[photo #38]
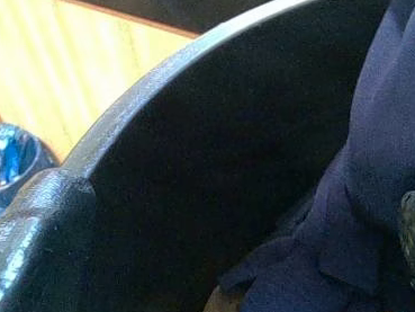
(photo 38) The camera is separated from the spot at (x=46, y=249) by 71 mm.
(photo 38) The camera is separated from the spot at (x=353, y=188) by 210 mm.
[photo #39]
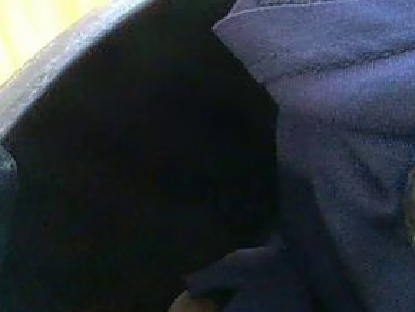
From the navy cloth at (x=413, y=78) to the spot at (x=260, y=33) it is 43 mm.
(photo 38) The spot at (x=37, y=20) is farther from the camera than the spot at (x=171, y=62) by 640 mm.
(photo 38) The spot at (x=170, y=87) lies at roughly 169 mm from the camera.
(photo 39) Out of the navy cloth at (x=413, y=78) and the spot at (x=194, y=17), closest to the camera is the navy cloth at (x=413, y=78).
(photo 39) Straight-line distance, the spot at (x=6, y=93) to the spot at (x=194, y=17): 57 mm.
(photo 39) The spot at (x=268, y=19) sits 130 mm from the camera.
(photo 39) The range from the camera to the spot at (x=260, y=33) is 134 mm.
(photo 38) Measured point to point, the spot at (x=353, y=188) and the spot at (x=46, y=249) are 166 mm apart.
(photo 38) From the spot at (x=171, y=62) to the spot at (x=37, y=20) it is 732 mm.
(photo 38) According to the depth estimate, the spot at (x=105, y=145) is 145 mm from the camera.
